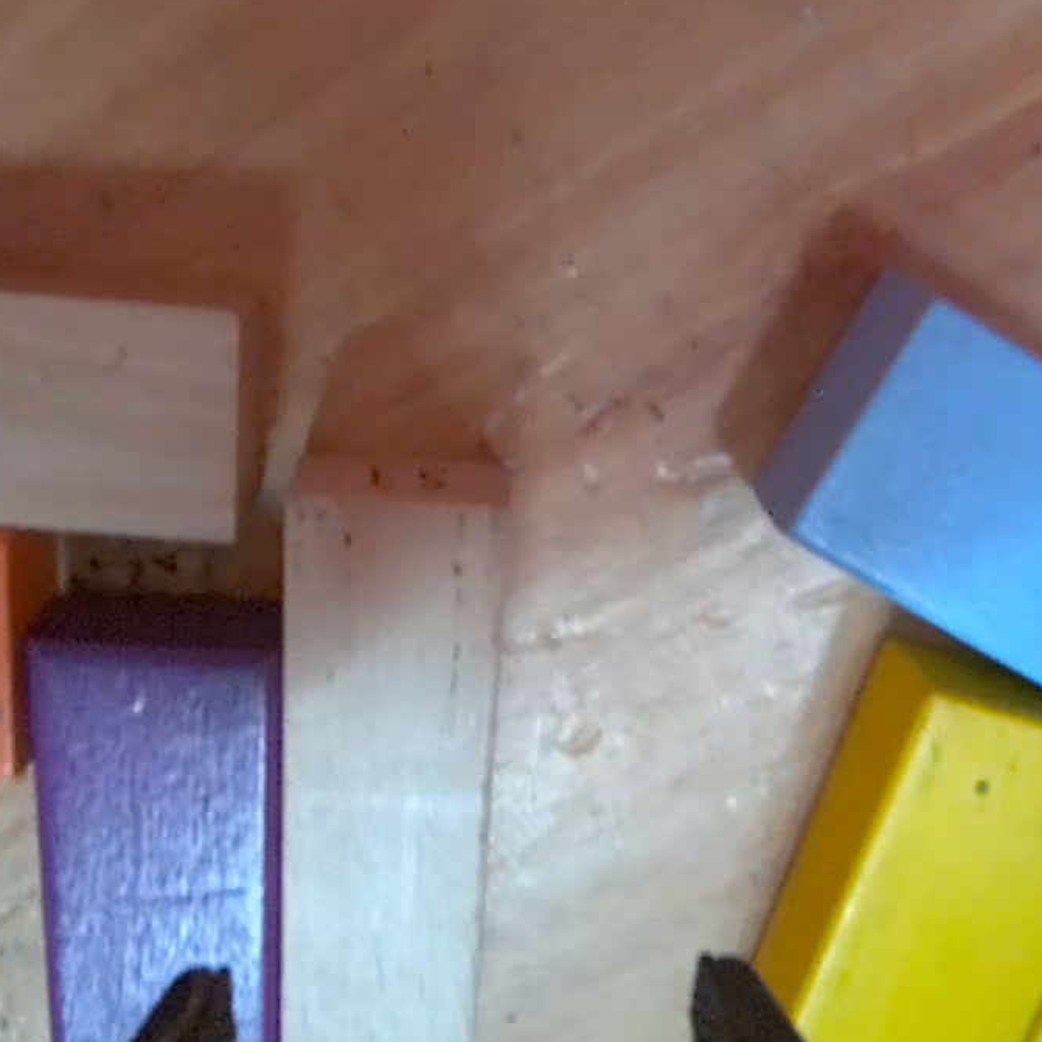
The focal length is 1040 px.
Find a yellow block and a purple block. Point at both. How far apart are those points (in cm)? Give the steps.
Yellow block: at (971, 823), depth ≈ 12.4 cm
Purple block: at (152, 674), depth ≈ 12.0 cm
Offset across the image ≈ 9.8 cm
Depth offset = 12.4 − 12.0 = 0.4 cm
Straight-line distance = √(offset across the image² + depth offset²) = √(9.8² + 0.4²) = 9.8 cm
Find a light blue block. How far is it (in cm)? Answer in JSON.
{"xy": [960, 474], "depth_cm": 11.2}
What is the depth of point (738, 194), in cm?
12.0
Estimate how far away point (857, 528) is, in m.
0.114
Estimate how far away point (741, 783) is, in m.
0.139
